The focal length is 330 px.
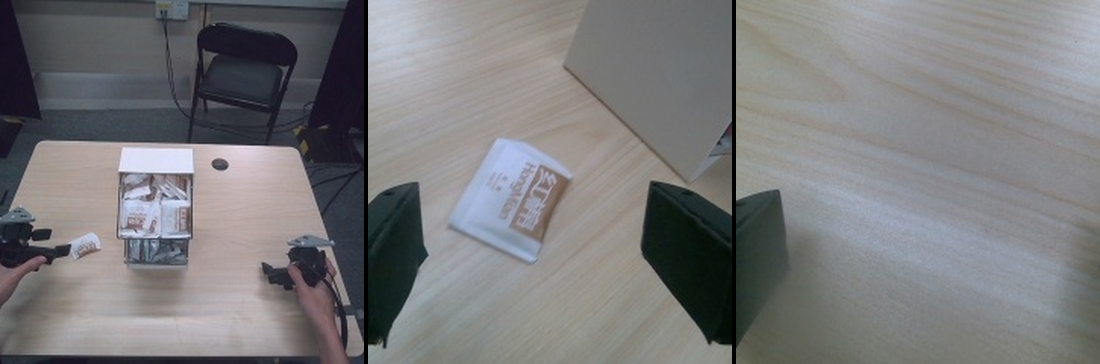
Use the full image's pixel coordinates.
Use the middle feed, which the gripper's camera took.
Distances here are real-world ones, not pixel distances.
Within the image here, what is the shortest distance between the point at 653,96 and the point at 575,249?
0.109 meters

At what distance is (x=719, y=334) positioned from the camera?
0.076 metres

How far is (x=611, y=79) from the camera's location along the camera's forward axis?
0.233 metres

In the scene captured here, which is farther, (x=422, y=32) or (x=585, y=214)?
(x=422, y=32)

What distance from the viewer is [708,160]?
235 millimetres

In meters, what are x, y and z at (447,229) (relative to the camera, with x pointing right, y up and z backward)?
(-0.053, -0.025, -0.164)

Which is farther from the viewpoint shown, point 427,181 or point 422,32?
point 422,32

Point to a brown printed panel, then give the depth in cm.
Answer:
(539,203), 18.4 cm

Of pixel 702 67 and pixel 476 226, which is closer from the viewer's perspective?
pixel 476 226

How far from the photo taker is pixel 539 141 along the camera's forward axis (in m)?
0.213

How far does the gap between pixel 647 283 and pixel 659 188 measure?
0.342ft

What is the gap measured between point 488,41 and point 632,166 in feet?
0.466

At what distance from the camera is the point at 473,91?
218 millimetres

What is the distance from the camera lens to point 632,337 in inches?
6.55

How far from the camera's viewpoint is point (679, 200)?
0.089 metres

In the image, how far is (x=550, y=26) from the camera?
0.282 metres

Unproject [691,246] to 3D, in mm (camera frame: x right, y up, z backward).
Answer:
(33, -15, -83)
